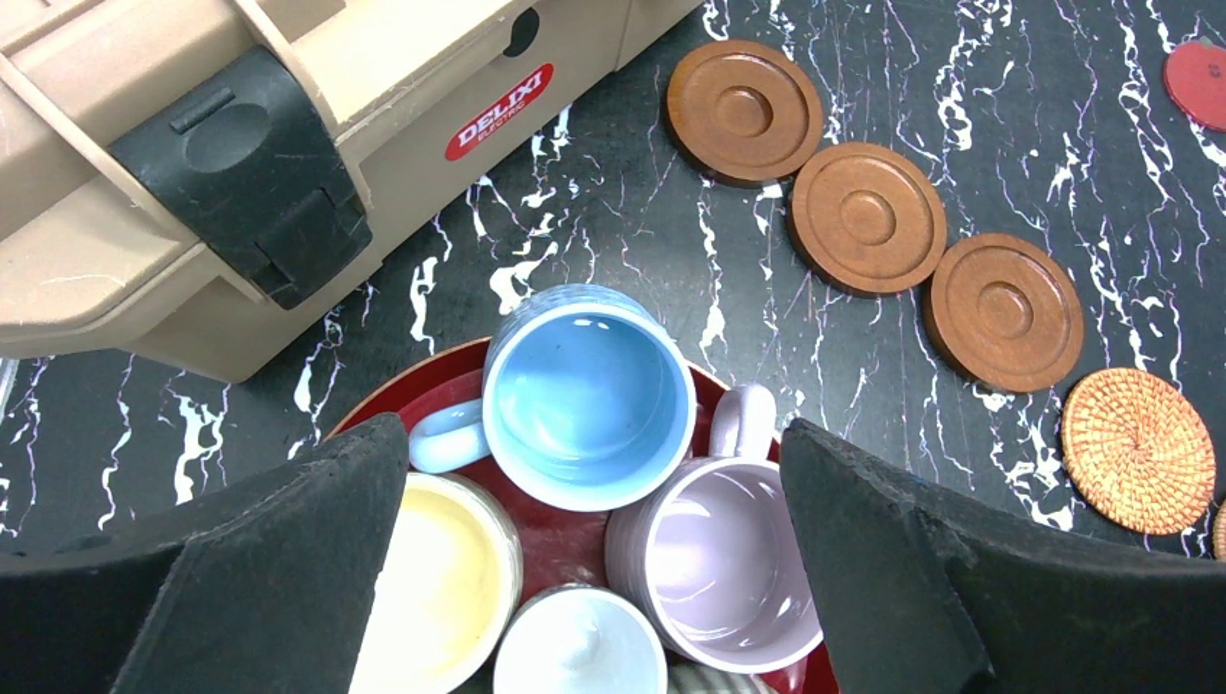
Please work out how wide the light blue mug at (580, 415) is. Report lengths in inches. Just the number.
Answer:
3.6
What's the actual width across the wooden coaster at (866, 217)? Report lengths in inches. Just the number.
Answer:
4.2
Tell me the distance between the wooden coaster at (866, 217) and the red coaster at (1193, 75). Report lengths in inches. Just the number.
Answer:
13.1
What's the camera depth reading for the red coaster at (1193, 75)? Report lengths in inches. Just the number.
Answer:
19.4
